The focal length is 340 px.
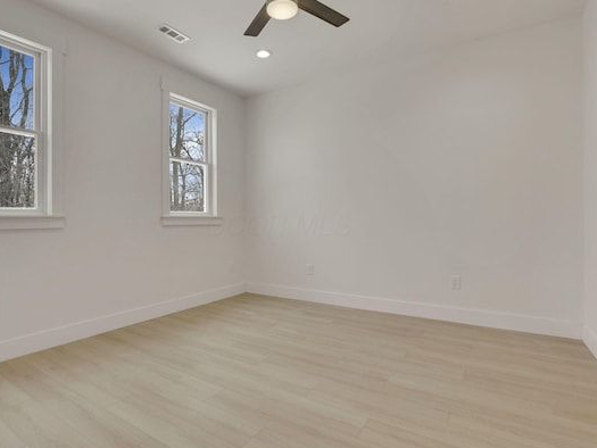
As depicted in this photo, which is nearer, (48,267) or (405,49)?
(48,267)

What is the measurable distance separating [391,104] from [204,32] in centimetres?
210

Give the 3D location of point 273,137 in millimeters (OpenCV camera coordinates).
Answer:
(-356, -1203, 4649)

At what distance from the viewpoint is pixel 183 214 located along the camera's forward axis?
402 cm

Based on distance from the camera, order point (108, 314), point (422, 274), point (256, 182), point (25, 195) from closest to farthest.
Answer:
point (25, 195) < point (108, 314) < point (422, 274) < point (256, 182)

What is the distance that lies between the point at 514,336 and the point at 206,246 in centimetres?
336

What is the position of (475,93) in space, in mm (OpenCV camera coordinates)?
(1732, -1281, 3433)

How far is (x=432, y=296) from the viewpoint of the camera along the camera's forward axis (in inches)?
143

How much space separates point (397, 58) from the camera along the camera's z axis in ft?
12.3

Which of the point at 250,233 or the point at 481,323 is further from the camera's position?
the point at 250,233

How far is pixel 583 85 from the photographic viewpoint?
3.02 m

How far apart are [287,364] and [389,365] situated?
28.8 inches

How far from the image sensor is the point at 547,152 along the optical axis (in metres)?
3.15

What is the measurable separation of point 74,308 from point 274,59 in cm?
317

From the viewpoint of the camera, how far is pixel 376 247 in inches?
154

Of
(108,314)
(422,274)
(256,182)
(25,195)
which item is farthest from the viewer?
(256,182)

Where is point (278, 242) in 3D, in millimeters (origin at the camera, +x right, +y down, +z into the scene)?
(-290, 255, 4600)

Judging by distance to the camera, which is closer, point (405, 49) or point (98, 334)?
point (98, 334)

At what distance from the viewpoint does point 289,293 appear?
449 centimetres

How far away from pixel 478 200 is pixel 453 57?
1.48 metres

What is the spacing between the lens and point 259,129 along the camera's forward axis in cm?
477

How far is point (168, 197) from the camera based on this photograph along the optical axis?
12.2 feet

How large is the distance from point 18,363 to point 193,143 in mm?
2854
